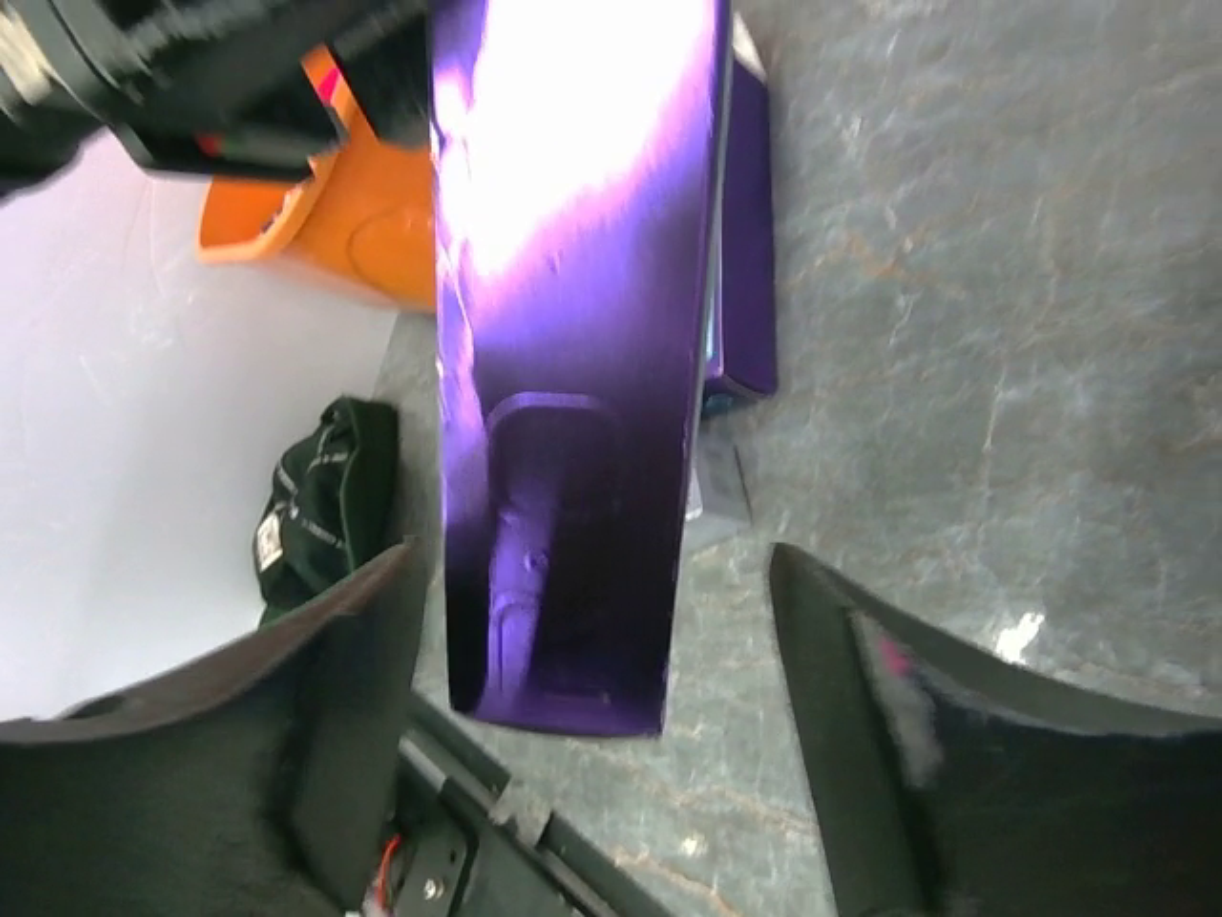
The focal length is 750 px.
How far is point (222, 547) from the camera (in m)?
0.695
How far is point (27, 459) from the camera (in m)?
0.588
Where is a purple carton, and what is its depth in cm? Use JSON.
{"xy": [579, 113], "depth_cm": 10.0}
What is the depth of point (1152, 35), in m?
0.269
